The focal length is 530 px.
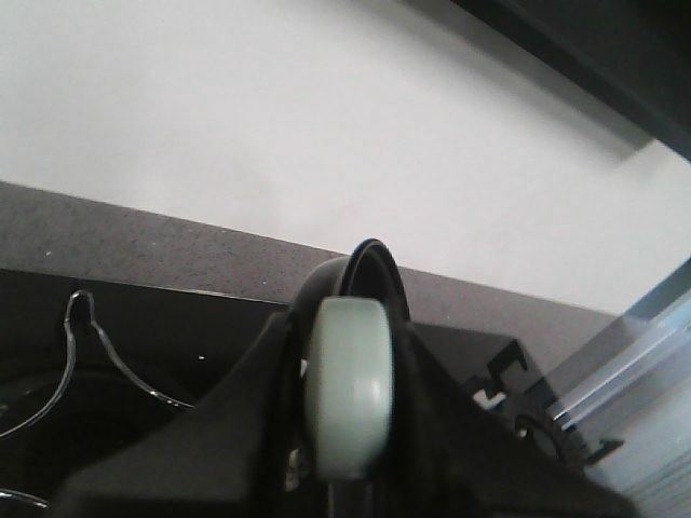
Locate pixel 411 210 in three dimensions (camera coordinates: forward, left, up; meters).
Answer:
(0.640, -0.079, 0.029)

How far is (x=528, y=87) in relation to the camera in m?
0.557

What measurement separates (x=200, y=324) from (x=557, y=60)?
381mm

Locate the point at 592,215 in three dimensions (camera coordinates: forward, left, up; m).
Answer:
(0.776, -0.358, 0.029)

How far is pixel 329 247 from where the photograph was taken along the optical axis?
2.104 feet

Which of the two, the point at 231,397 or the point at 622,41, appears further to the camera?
the point at 622,41

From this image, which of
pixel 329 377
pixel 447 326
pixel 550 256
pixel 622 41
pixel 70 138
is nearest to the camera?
pixel 329 377

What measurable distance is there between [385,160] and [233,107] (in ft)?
0.582

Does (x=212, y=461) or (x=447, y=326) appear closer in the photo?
(x=212, y=461)

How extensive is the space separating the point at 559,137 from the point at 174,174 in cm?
43.8

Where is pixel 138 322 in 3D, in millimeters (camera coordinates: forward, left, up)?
(424, 166, -69)

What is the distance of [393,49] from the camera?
469mm

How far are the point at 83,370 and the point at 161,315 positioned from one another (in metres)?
0.093

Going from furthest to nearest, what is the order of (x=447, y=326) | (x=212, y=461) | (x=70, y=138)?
(x=447, y=326) → (x=70, y=138) → (x=212, y=461)

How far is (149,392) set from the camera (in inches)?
14.35

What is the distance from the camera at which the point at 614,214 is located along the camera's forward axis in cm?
79.5

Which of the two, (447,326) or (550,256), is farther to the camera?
(550,256)

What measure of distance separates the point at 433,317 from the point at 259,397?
62.0 cm

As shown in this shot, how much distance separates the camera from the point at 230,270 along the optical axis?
534mm

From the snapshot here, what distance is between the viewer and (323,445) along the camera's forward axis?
0.289 feet

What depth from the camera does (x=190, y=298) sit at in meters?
0.474

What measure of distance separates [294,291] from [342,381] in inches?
18.87

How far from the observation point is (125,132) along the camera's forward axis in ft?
1.456
